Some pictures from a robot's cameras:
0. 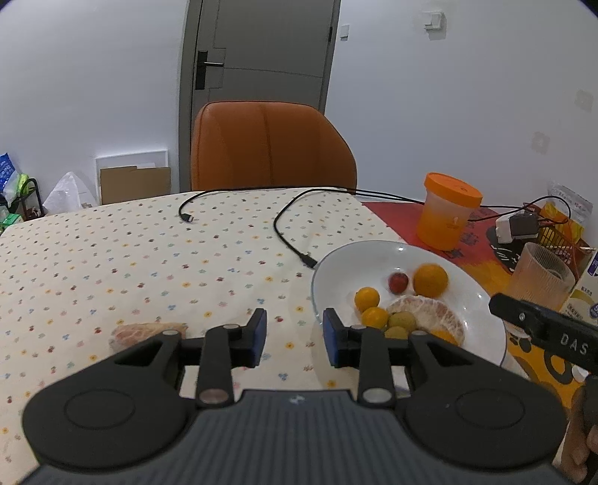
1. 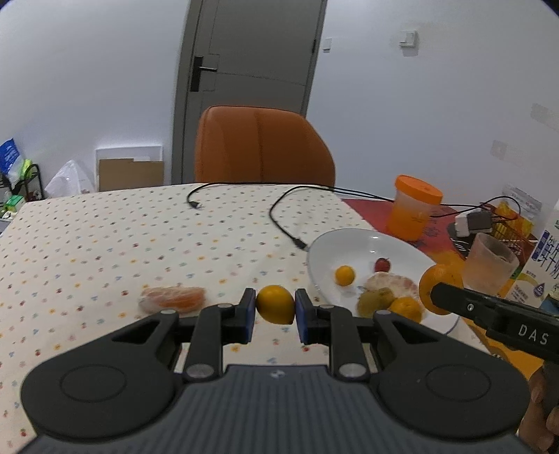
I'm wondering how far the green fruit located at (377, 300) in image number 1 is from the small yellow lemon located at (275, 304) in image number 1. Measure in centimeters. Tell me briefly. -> Just about 17.5 cm.
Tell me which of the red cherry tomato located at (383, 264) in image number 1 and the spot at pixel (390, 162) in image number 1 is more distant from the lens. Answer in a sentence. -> The more distant is the spot at pixel (390, 162) in image number 1.
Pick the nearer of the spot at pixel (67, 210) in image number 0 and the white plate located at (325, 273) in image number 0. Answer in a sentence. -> The white plate located at (325, 273) in image number 0 is closer to the camera.
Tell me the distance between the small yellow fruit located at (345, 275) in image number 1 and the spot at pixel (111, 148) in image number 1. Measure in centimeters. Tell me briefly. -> Roughly 164.8 cm.
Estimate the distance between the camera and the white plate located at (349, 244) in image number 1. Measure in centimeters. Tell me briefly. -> 36.6 cm, roughly.
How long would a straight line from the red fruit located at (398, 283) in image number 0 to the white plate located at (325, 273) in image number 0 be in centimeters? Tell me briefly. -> About 8.9 cm, straight-line.
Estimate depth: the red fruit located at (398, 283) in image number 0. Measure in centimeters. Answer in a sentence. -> The camera is 29.6 cm from the red fruit located at (398, 283) in image number 0.
